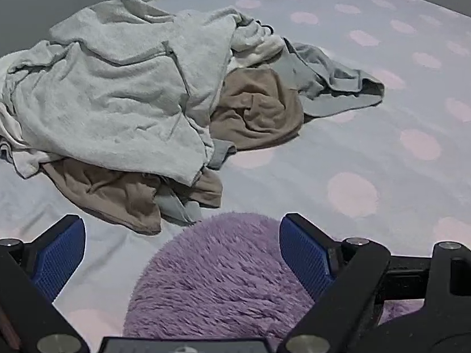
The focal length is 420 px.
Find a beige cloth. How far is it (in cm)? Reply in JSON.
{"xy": [259, 112], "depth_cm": 54.5}
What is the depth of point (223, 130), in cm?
54.5
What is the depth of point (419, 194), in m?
0.47
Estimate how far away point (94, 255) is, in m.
0.42
